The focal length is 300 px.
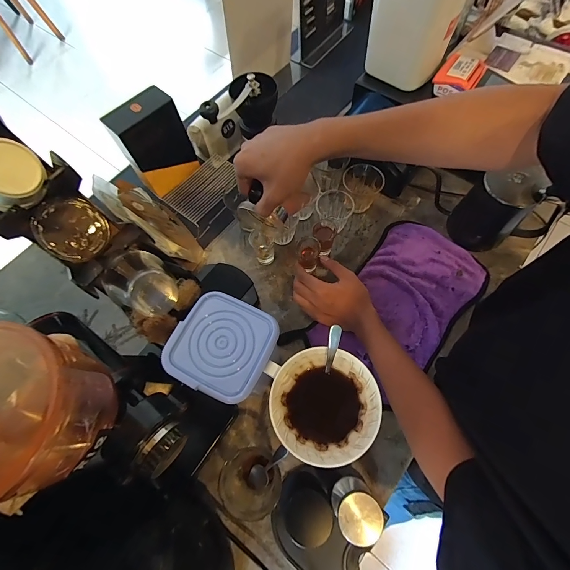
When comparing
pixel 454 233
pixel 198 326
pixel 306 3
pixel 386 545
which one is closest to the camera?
pixel 198 326

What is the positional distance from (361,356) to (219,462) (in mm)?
273

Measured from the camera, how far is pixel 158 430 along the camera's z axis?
30.8 centimetres

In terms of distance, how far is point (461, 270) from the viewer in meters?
0.55

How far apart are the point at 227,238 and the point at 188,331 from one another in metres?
0.31

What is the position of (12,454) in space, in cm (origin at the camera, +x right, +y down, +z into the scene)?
(-18.8, 11.7, 20.9)

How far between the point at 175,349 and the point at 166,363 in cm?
1.7

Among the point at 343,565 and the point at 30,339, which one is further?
the point at 343,565

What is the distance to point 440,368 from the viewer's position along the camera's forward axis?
41.7cm

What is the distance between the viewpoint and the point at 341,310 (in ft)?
1.58

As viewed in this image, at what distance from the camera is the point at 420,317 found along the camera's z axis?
0.52 m

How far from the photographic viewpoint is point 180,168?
63.6 cm

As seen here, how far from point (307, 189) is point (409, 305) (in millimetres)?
265

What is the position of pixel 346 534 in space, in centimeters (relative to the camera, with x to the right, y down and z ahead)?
(7.0, 28.3, 34.5)

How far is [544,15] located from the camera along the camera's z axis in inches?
31.08

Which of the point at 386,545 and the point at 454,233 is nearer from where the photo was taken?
the point at 454,233

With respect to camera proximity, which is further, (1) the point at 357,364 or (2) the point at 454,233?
(2) the point at 454,233

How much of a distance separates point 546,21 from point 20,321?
1344 mm

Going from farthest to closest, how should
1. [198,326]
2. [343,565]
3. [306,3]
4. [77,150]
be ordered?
1. [77,150]
2. [306,3]
3. [343,565]
4. [198,326]

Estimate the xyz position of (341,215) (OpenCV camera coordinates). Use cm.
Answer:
(11.1, -13.7, 59.5)

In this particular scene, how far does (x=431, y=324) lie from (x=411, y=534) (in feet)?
3.53

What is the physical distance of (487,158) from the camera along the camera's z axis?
32.4 cm

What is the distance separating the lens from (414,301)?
1.739 feet
